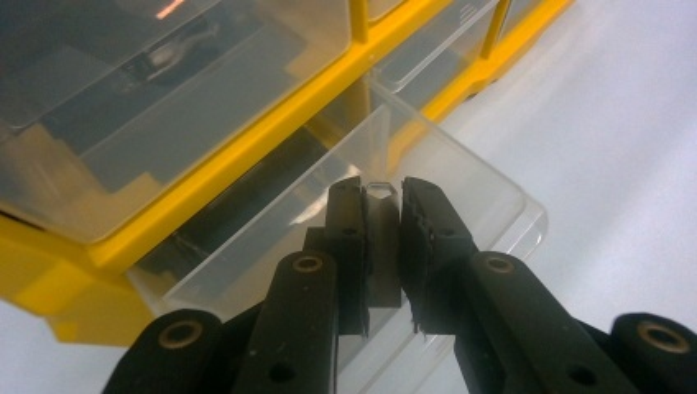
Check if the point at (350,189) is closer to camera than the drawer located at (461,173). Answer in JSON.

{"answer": true}

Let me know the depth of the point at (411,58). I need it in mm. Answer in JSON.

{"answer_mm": 159}

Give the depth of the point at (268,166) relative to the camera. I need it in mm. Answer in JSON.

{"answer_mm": 247}

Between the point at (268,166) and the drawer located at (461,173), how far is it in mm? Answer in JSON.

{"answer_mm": 147}

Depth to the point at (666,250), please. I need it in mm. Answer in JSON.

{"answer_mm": 212}

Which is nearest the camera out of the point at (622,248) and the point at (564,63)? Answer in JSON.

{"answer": "point at (622,248)"}

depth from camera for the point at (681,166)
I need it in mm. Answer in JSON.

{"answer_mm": 234}

